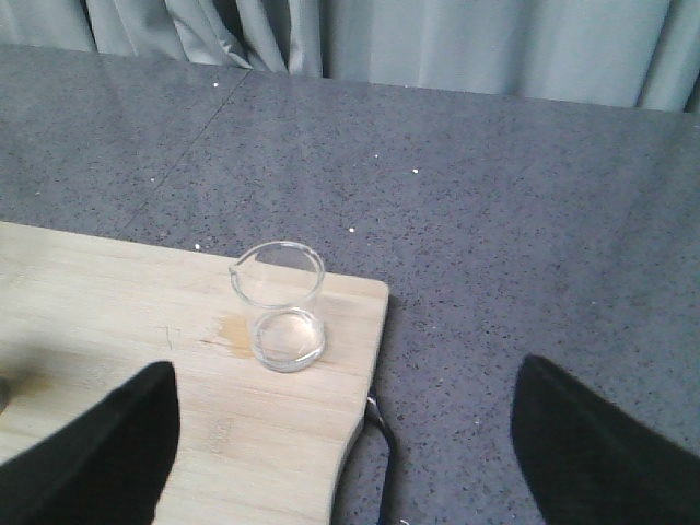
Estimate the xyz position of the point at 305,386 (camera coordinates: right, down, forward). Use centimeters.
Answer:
(-2.7, 7.5, 29.8)

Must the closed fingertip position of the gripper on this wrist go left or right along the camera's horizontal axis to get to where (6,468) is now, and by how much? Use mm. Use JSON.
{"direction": "left", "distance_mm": 49}

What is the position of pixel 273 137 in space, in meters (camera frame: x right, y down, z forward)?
(-0.079, -0.112, 0.526)

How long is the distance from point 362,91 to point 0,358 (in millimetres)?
431

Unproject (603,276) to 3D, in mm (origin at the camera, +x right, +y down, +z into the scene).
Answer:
(180, 18, 391)

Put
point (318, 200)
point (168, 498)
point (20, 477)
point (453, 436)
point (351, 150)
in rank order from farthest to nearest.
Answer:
1. point (351, 150)
2. point (318, 200)
3. point (453, 436)
4. point (168, 498)
5. point (20, 477)

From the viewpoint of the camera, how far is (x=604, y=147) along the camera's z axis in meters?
0.519

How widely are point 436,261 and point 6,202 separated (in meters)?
0.356

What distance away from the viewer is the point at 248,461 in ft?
0.877

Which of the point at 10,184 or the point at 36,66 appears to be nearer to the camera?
the point at 10,184

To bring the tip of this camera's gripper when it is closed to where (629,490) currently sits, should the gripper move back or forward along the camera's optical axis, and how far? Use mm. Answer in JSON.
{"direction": "back", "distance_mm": 42}

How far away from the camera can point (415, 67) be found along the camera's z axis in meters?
0.607

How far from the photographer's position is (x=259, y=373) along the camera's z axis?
0.305 meters

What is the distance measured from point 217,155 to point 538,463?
44.8 cm

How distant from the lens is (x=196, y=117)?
0.553 m

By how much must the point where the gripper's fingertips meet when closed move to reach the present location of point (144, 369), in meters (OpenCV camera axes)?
(-0.043, -0.008, -0.009)

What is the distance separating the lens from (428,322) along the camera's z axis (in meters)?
0.357

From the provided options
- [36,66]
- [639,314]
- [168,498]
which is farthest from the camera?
[36,66]

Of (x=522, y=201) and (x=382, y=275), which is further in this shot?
(x=522, y=201)

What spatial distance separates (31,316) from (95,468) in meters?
0.302

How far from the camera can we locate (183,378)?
302mm

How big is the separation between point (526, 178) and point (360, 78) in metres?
0.254

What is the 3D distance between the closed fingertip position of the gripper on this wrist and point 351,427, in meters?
0.174

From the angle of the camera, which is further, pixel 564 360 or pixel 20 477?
pixel 564 360

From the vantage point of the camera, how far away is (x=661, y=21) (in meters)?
0.515

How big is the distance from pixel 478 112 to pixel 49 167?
41.8cm

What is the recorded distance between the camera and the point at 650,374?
0.329 m
